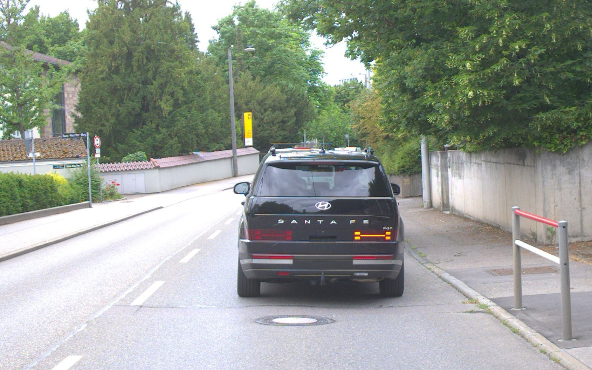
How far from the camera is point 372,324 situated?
11701 millimetres

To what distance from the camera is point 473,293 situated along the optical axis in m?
14.2

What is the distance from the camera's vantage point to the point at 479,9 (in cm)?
1944

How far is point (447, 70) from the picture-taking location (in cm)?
1967

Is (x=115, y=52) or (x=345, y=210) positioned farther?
(x=115, y=52)

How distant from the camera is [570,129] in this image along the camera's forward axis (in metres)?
18.8

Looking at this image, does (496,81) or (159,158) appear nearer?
(496,81)

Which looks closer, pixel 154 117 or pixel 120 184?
pixel 120 184

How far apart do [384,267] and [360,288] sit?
0.88 meters

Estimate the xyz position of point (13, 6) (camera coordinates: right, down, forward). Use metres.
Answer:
(-15.20, -9.52, 64.74)

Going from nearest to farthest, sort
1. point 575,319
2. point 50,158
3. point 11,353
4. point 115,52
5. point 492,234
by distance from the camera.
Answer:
point 11,353
point 575,319
point 492,234
point 50,158
point 115,52

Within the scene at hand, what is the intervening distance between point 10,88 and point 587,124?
5165 cm

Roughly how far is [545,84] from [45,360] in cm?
1109

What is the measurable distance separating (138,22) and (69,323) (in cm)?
6301

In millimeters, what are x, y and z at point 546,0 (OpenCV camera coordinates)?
(4074, -2977, 19515)

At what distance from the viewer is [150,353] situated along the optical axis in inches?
394

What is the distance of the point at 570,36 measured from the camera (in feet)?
60.6

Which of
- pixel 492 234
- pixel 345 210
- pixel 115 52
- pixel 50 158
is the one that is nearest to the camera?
pixel 345 210

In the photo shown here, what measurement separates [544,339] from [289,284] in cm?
317

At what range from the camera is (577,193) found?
1894 centimetres

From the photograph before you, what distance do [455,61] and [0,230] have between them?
16.8 m

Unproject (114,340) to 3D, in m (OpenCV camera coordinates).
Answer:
(-1.61, 1.38, 10.69)

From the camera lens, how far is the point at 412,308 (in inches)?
519
